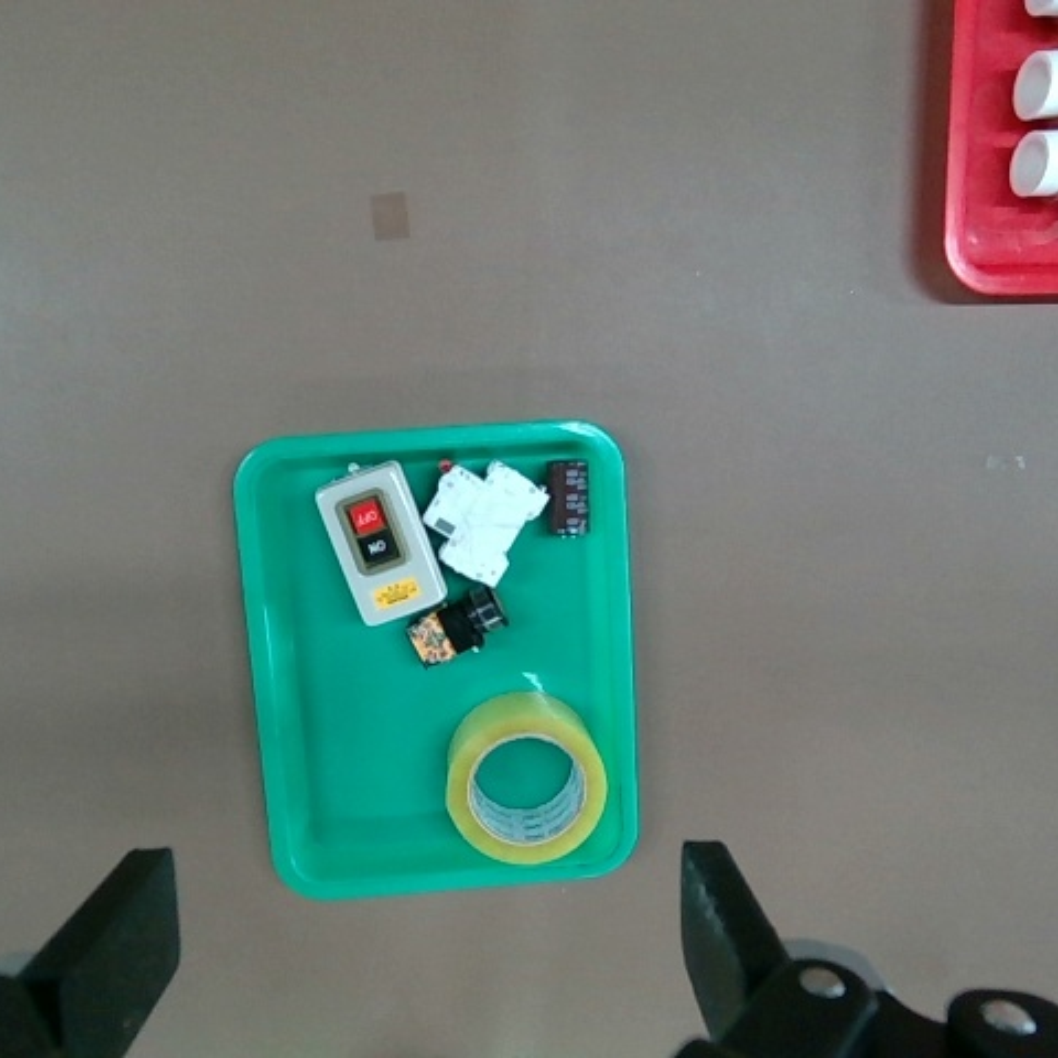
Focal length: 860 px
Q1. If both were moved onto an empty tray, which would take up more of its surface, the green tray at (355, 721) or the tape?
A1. the green tray

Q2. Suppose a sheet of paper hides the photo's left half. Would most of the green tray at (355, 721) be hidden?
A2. yes

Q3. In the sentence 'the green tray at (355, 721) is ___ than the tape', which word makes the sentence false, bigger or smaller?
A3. smaller

